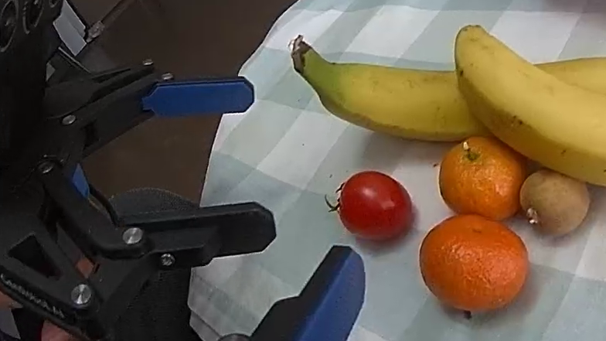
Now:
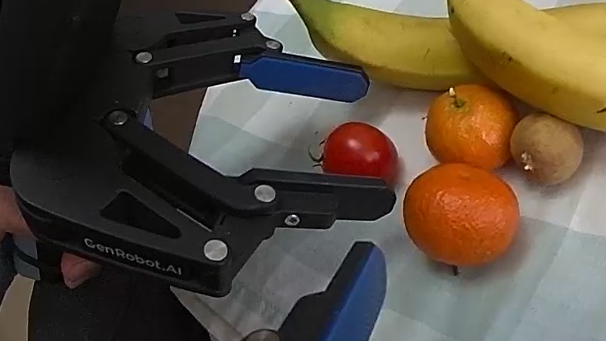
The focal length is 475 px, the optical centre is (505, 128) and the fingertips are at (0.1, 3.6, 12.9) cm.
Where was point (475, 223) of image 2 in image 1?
[488, 274]
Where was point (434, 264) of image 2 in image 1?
[449, 310]
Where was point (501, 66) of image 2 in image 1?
[511, 128]
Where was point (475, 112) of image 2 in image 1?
[488, 165]
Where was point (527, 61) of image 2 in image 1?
[536, 124]
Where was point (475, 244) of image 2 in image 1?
[488, 293]
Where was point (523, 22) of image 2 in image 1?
[531, 86]
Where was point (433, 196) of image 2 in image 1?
[448, 249]
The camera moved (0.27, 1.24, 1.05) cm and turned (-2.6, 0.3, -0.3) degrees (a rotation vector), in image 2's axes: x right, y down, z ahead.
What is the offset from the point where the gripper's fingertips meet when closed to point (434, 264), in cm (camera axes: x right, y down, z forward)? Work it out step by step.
In image 1: (449, 310)
Lens distortion: too large to triangulate
Depth by eye ≈ 17.0 cm
Right of the camera = (x − centre x) × depth / focal length = (434 − 505) × 17.0 / 475 = -2.5 cm
Down from the camera = (y − centre y) × depth / focal length = (264 − 128) × 17.0 / 475 = 4.9 cm
Offset = (right, down, depth) − fingertips = (-2.5, 4.9, 17.0) − (0.1, 3.6, 12.9) = (-2.6, 1.3, 4.1) cm
Between the fingers? no
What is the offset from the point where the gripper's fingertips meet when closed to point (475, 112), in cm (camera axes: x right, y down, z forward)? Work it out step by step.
In image 1: (488, 165)
Lens distortion: small
Without the rotation = (488, 165) rotated by (2.6, -0.3, 0.3) degrees = (485, 143)
Parallax in y = 143 − 112 = 31 px
Pixels from centre = 143 − 128 = 15 px
Depth = (focal length × move down − pixels from centre × move ahead) / parallax = (475 × 1.24 − 15 × 1.05) / 31 = (589 − 15.75) / 31 = 573.25 / 31 = 18.5 cm
Right of the camera = (x − centre x) × depth / focal length = (475 − 505) × 18.5 / 475 = -1.2 cm
Down from the camera = (y − centre y) × depth / focal length = (112 − 128) × 18.5 / 475 = -0.6 cm
Offset = (right, down, depth) − fingertips = (-1.2, -0.6, 18.5) − (0.1, 3.6, 12.9) = (-1.3, -4.2, 5.6) cm
Between the fingers? no
